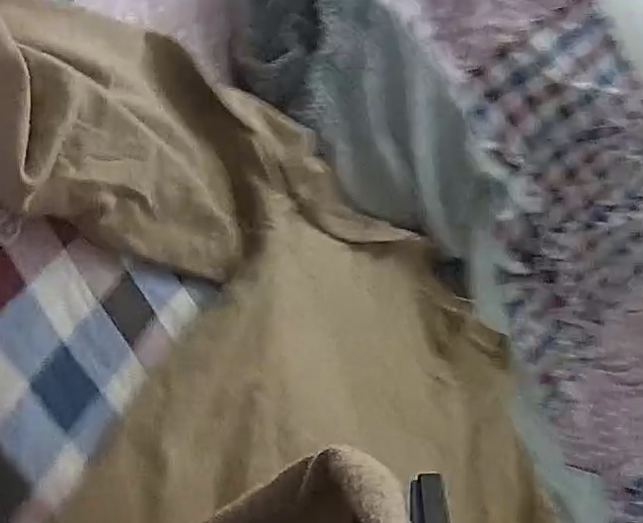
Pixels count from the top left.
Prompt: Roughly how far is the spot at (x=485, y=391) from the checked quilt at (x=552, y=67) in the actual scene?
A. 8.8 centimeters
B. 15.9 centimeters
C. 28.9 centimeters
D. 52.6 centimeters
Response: D.

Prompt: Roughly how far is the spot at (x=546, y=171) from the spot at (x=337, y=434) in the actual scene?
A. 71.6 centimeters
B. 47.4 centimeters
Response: A.

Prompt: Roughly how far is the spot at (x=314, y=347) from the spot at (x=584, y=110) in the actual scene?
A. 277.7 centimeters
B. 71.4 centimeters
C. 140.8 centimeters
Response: B.

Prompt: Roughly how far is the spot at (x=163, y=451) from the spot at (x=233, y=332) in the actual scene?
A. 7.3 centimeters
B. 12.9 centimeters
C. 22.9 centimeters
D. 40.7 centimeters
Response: A.

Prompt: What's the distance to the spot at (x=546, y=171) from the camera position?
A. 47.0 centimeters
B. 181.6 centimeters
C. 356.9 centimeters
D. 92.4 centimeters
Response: D.

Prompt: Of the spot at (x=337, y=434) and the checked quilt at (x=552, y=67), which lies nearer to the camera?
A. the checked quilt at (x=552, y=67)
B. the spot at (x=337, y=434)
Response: B.

